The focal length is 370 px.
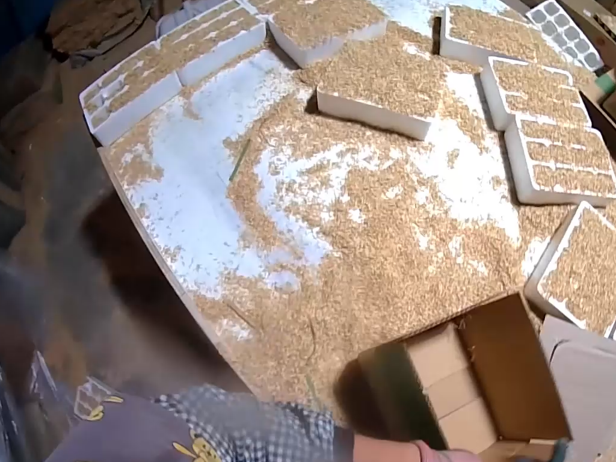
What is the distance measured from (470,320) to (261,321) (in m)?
0.347

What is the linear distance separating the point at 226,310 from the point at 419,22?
0.851 m

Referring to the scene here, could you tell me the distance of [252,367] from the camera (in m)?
0.576

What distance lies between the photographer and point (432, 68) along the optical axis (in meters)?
0.701

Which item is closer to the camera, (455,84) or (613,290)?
(613,290)

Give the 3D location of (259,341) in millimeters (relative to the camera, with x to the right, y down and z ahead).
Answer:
(-86, 180, 596)

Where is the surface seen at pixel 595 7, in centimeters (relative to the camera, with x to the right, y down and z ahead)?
(121.4, -113.9, 109.8)

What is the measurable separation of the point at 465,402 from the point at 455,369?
0.202 feet

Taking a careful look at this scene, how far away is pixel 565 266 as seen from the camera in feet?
1.750

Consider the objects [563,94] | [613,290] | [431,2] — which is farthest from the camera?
[431,2]

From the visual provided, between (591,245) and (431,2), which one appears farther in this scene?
(431,2)

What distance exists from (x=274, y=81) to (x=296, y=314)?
1.709ft

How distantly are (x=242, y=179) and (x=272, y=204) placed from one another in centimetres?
8.1

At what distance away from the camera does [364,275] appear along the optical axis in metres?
0.623

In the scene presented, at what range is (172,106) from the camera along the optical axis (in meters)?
0.801

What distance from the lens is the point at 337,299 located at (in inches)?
24.00

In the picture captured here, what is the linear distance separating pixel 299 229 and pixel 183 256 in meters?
0.227

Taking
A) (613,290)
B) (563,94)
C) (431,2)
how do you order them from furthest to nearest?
(431,2) > (563,94) > (613,290)

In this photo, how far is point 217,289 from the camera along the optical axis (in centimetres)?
64.6

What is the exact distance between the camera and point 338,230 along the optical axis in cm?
66.1

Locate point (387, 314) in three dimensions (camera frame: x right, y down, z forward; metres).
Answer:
(0.130, 0.138, 0.588)

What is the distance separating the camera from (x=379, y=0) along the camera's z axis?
89.4 cm

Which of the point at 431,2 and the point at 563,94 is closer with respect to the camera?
the point at 563,94
